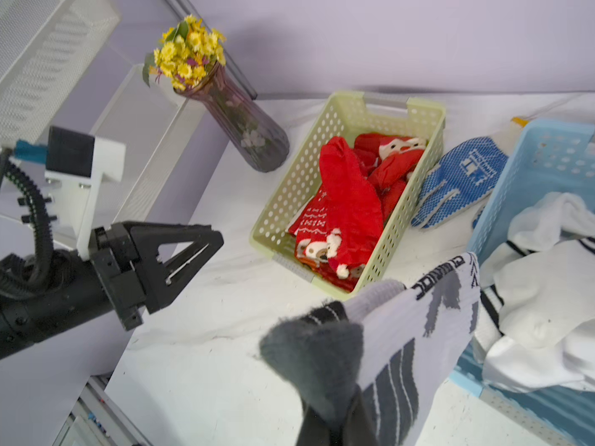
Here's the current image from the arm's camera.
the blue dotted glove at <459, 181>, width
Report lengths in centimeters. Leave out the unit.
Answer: 7.9
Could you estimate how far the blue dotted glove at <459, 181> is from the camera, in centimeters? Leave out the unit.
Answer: 43.0
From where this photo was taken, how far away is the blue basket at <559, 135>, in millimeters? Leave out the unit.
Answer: 325
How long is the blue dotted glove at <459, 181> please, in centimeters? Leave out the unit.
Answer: 16.0
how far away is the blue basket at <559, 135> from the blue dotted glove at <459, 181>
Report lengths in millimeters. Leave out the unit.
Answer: 129
